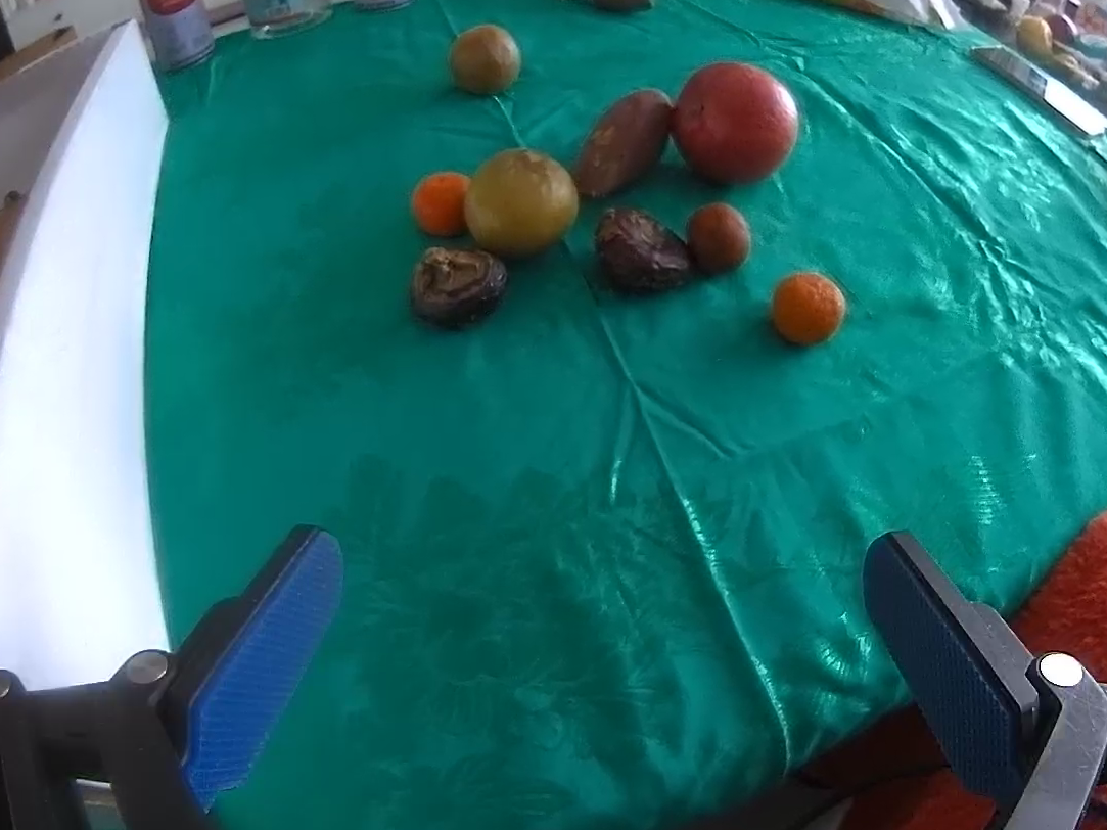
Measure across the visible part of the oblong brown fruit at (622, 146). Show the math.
True span ≈ 3.7 cm
Edges: (596, 124), (650, 169)
Span in the image = √((650 − 596)² + (169 − 124)²) = 70 px
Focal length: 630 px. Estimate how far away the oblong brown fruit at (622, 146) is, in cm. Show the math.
Depth = focal length × true span / span in the image = 630 × 3.7 / 70 = 33.3 cm
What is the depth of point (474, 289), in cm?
25.1
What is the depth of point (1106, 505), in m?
0.21
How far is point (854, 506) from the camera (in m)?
0.21
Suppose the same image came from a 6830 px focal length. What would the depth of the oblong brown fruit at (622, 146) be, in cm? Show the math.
Depth = focal length × true span / span in the image = 6830 × 3.7 / 70 = 361.0 cm
